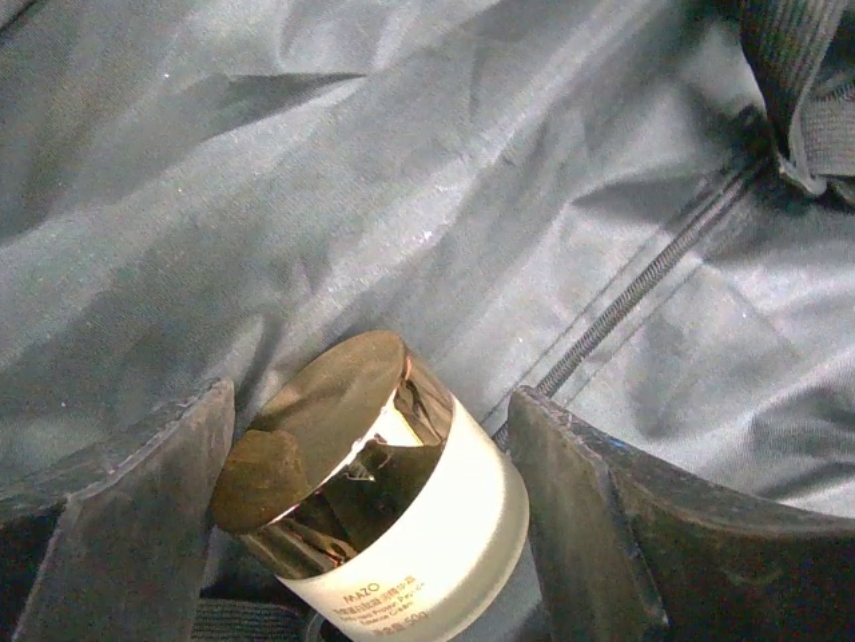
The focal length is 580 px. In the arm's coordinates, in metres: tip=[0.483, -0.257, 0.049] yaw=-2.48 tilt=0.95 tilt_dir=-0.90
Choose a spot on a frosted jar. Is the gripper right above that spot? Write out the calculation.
Frosted jar: at (372, 495)
Spot straight below the gripper: (370, 395)
Offset right in the picture ≈ 0.001 m
Offset up in the picture ≈ -0.016 m
Picture right, in the arm's axes = (cos(yaw), sin(yaw)) = (cos(-2.48), sin(-2.48)) = (-0.789, -0.614)
Picture up, in the arm's axes = (-sin(yaw), cos(yaw)) = (0.614, -0.789)
Move = offset right × picture right + offset up × picture up = 0.001 × (-0.789, -0.614) + (-0.016) × (0.614, -0.789) = (-0.011, 0.012) m
Target = tip + move = (0.483, -0.257) + (-0.011, 0.012) = (0.472, -0.245) m
Length of the move = √((-0.011)² + 0.012²) = 0.016 m
Lined up (within 0.02 m)? 0.016 < 0.02, so yes
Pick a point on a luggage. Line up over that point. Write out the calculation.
Luggage: at (612, 193)
Spot straight below the gripper: (370, 395)
Offset right in the picture ≈ 0.071 m
Offset up in the picture ≈ 0.059 m
Picture right, in the arm's axes = (cos(yaw), sin(yaw)) = (cos(-2.48), sin(-2.48)) = (-0.789, -0.614)
Picture up, in the arm's axes = (-sin(yaw), cos(yaw)) = (0.614, -0.789)
Move = offset right × picture right + offset up × picture up = 0.071 × (-0.789, -0.614) + 0.059 × (0.614, -0.789) = (-0.020, -0.090) m
Target = tip + move = (0.483, -0.257) + (-0.020, -0.090) = (0.463, -0.347) m
Length of the move = √((-0.020)² + (-0.090)²) = 0.092 m
Lined up to begin with (within 0.02 m)? 0.092 ≥ 0.02, so no
